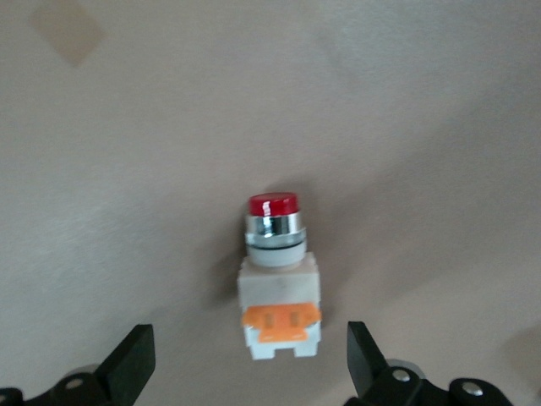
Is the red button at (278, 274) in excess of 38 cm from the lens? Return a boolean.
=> False
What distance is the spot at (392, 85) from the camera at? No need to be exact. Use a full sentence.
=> From the lens, the spot at (392, 85) is about 6 in away.
